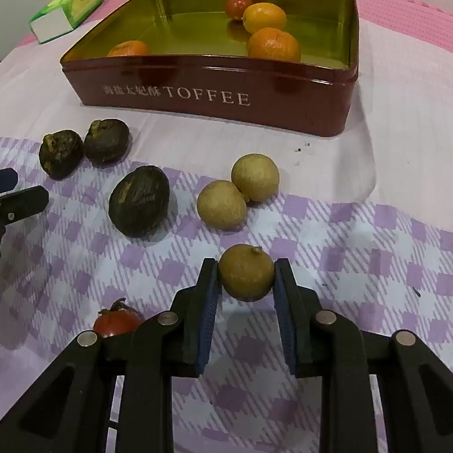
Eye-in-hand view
To crop this photo so the tomato located at [119, 320] is cut out but the small tan fruit located at [245, 269] stays in, which side should be trimmed: left or right?

left

In a photo editor, should I drag the small tan fruit located at [245, 269] left or right to bring it horizontally closer to the tomato located at [119, 320]?

left

